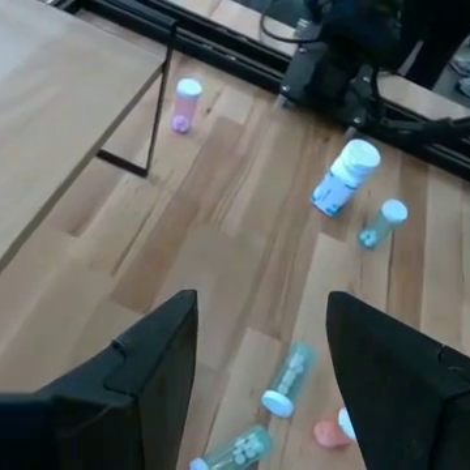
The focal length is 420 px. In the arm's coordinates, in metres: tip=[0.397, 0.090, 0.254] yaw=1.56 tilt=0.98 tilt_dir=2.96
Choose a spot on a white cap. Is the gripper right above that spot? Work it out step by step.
White cap: pixel (276, 402)
Spot straight below the gripper: (160, 458)
Error right in the picture ≈ 0.090 m
Error up in the picture ≈ 0.042 m
Picture right, in the arm's axes = (cos(yaw), sin(yaw)) = (cos(1.56), sin(1.56)) = (0.011, 1.000)
Picture up, in the arm's axes = (-sin(yaw), cos(yaw)) = (-1.000, 0.011)
Move = error right · picture right + error up · picture up = 0.090 · (0.011, 1.000) + 0.042 · (-1.000, 0.011) = (-0.041, 0.090) m
Goal = tip + move = (0.397, 0.090) + (-0.041, 0.090) = (0.356, 0.180) m
Length of the move = √((-0.041)² + 0.090²) = 0.099 m
Lined up (within 0.02 m)? 0.099 ≥ 0.02, so no
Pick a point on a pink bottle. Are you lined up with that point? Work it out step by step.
Pink bottle: pixel (189, 89)
Spot straight below the gripper: (160, 458)
Error right in the picture ≈ -0.010 m, ignoring height (the point only appears right of the landing spot because of the viewpoint)
Error up in the picture ≈ 0.353 m
Picture right, in the arm's axes = (cos(yaw), sin(yaw)) = (cos(1.56), sin(1.56)) = (0.011, 1.000)
Picture up, in the arm's axes = (-sin(yaw), cos(yaw)) = (-1.000, 0.011)
Move = error right · picture right + error up · picture up = -0.010 · (0.011, 1.000) + 0.353 · (-1.000, 0.011) = (-0.353, -0.006) m
Goal = tip + move = (0.397, 0.090) + (-0.353, -0.006) = (0.044, 0.084) m
Length of the move = √((-0.353)² + (-0.006)²) = 0.353 m
Lined up (within 0.02 m)? 0.353 ≥ 0.02, so no
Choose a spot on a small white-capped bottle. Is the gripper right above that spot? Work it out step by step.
Small white-capped bottle: pixel (357, 162)
Spot straight below the gripper: (160, 458)
Error right in the picture ≈ 0.166 m
Error up in the picture ≈ 0.267 m
Picture right, in the arm's axes = (cos(yaw), sin(yaw)) = (cos(1.56), sin(1.56)) = (0.011, 1.000)
Picture up, in the arm's axes = (-sin(yaw), cos(yaw)) = (-1.000, 0.011)
Move = error right · picture right + error up · picture up = 0.166 · (0.011, 1.000) + 0.267 · (-1.000, 0.011) = (-0.265, 0.169) m
Goal = tip + move = (0.397, 0.090) + (-0.265, 0.169) = (0.132, 0.259) m
Length of the move = √((-0.265)² + 0.169²) = 0.314 m
Lined up (within 0.02 m)? 0.314 ≥ 0.02, so no
